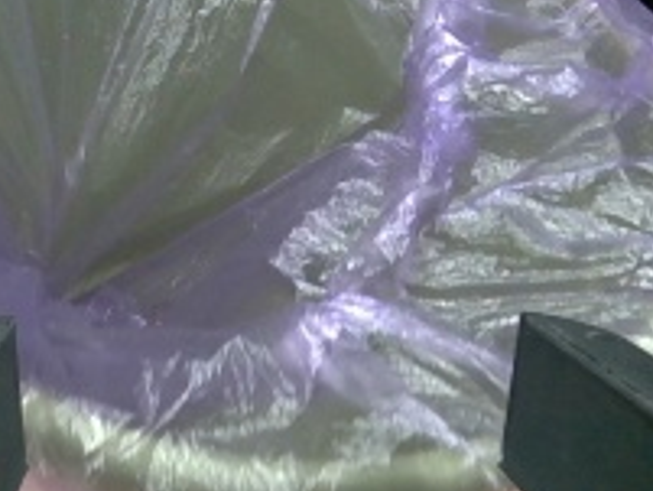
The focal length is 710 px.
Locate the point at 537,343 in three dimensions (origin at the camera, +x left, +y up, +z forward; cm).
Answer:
(-2.6, -1.3, 9.5)

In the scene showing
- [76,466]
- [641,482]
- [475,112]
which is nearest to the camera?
[641,482]

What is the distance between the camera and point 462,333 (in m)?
0.14

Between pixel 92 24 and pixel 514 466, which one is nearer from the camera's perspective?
pixel 514 466

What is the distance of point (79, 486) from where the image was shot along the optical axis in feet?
0.36

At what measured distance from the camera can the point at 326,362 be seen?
0.431 feet

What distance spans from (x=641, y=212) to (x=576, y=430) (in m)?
0.10

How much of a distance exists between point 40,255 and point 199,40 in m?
0.09

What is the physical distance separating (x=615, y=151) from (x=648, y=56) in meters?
0.03

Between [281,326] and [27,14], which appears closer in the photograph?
[281,326]

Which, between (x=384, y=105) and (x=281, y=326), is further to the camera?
(x=384, y=105)

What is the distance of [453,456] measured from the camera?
0.402ft

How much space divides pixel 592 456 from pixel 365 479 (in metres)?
0.04

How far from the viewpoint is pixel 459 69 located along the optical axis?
0.676 feet

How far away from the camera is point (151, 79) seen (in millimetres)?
234

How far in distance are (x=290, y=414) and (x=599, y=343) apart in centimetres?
5.3

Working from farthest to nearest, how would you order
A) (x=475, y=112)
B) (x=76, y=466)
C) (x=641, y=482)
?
(x=475, y=112)
(x=76, y=466)
(x=641, y=482)

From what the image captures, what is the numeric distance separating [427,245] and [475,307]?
19mm

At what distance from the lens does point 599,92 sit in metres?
0.20

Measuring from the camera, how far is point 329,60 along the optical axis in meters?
0.25

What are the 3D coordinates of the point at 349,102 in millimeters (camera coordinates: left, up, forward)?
(-7, 49, 254)

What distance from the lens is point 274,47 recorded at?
24.4 cm

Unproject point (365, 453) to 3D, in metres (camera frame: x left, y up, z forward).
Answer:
(-0.006, -0.035, 0.121)
